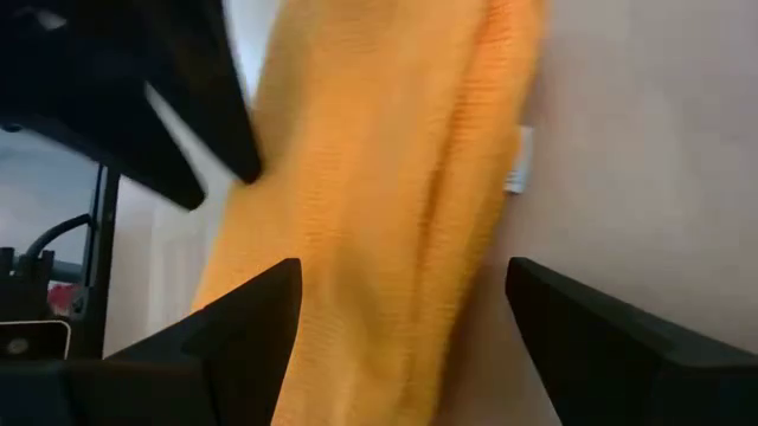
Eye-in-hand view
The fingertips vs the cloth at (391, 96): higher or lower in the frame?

Lower.

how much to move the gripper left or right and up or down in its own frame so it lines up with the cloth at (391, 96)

Left 0.007 metres, up 0.048 metres.

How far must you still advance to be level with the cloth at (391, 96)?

0.024 metres.

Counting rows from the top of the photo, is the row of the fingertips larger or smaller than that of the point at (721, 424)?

Smaller.

